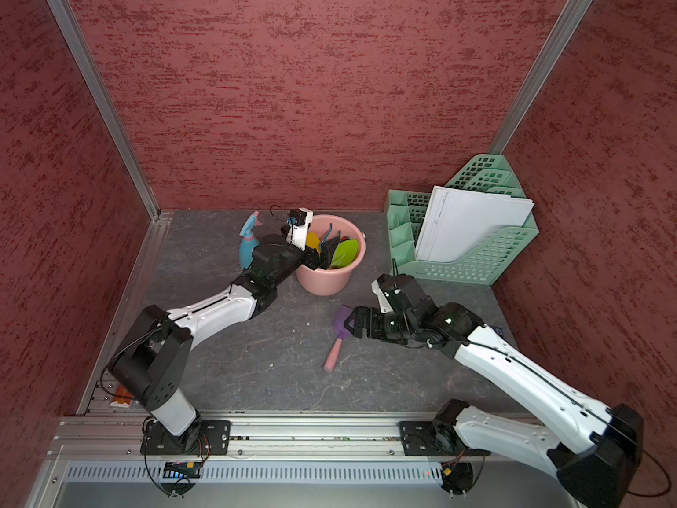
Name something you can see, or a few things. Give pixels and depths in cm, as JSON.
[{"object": "green plastic file organizer", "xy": [488, 254], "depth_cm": 92.8}, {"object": "white paper stack", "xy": [452, 218], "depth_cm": 92.8}]
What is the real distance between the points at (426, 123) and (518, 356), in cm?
74.0
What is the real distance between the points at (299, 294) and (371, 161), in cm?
51.3
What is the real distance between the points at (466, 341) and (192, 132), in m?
0.922
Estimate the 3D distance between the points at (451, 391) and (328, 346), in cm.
33.4
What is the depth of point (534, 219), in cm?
85.8
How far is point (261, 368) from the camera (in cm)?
85.9
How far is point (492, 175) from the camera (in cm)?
100.2
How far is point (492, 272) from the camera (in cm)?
98.8
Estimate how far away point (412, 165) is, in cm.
110.2
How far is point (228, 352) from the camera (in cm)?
89.0
